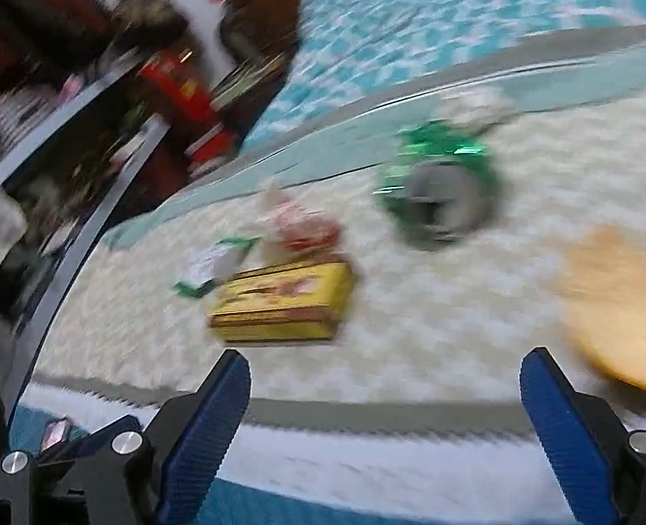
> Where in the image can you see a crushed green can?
441,187
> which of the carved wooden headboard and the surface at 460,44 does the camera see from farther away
Carved wooden headboard not found.
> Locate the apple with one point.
Apple not found.
